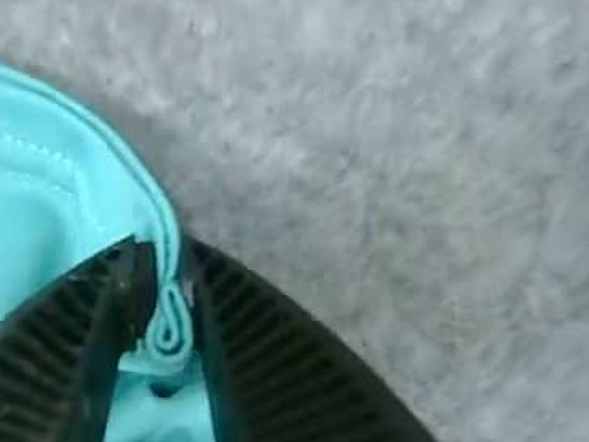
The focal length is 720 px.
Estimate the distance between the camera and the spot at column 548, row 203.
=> 14.4cm
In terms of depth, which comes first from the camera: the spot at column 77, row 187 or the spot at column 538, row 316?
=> the spot at column 77, row 187
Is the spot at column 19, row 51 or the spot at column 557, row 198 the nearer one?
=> the spot at column 19, row 51
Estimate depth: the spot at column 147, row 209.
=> 12.5cm
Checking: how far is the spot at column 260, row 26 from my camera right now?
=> 12.5cm
